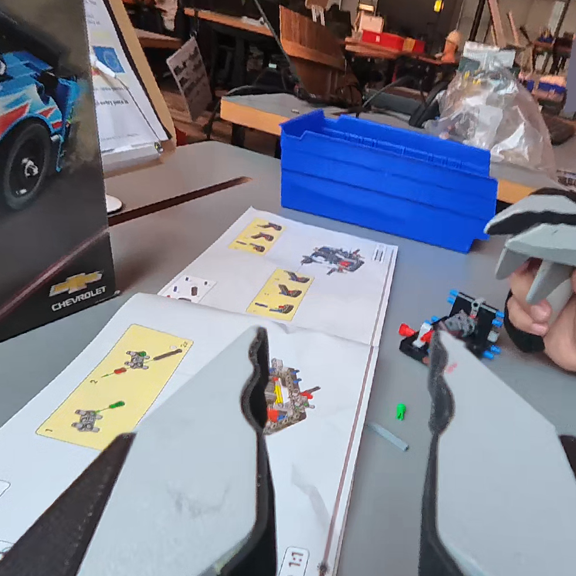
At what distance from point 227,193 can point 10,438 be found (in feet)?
1.63

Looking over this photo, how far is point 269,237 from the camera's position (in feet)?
1.88

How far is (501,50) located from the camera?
0.97 metres

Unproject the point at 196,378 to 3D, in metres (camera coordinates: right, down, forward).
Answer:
(-0.020, 0.022, 0.110)

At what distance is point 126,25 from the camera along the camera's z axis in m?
0.60

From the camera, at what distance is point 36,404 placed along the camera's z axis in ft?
0.95

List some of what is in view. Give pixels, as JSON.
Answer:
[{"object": "small black sub-assembly", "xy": [455, 323]}]

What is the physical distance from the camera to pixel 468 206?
23.58 inches

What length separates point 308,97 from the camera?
105.1cm

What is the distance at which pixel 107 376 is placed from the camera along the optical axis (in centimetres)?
31.6

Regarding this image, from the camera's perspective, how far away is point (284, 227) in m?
0.61

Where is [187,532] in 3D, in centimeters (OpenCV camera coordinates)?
(-1.5, 3.8, 7.0)
